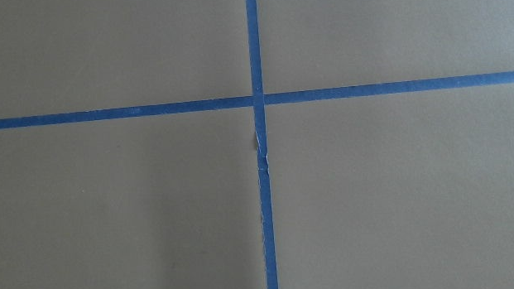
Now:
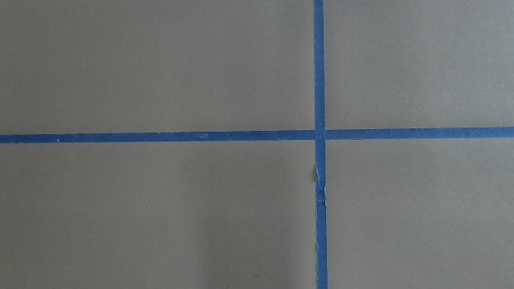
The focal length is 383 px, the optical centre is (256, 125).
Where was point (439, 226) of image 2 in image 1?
[384, 184]
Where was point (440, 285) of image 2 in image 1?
[388, 243]
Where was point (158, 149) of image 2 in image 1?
[88, 129]
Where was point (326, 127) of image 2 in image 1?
[264, 92]
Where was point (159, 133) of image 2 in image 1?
[87, 112]
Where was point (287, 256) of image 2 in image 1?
[233, 229]
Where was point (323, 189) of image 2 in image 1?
[265, 156]
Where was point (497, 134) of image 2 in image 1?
[438, 86]
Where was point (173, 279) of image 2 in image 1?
[116, 264]
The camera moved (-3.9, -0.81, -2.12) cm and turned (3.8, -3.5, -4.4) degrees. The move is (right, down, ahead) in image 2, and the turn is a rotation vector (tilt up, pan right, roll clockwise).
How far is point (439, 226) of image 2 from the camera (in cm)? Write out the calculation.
Match in image 1: (384, 184)
Lens distortion: small
Corrected for the turn = (384, 184) rotated by (-3.8, 3.5, 4.4) degrees = (406, 223)
Shift in x = 406 - 439 = -33 px
Pixels from centre = 406 - 256 = 150 px
Depth = (focal length * move right - pixels from centre * move ahead) / shift = (383 * (-3.9) - 150 * (-2.12)) / (-33) = (-1493.7 - (-318)) / (-33) = -1175.7 / (-33) = 35.6 cm
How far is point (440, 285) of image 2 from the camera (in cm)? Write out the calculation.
Match in image 1: (388, 243)
Lens distortion: small
Corrected for the turn = (388, 243) rotated by (-3.8, 3.5, 4.4) degrees = (407, 286)
Shift in x = 407 - 440 = -33 px
Pixels from centre = 407 - 256 = 151 px
Depth = (focal length * move right - pixels from centre * move ahead) / shift = (383 * (-3.9) - 151 * (-2.12)) / (-33) = (-1493.7 - (-320.12)) / (-33) = -1173.58 / (-33) = 35.6 cm
